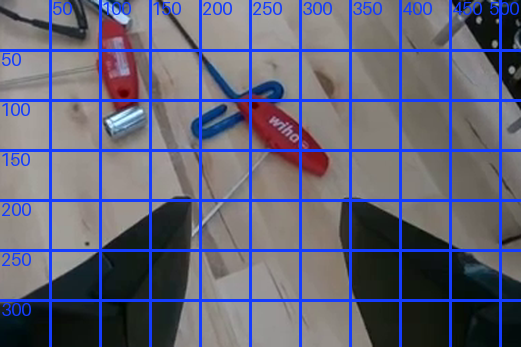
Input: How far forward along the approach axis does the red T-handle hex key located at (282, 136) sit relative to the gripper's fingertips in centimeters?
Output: ~18.5 cm.
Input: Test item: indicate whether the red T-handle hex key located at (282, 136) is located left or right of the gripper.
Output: Right.
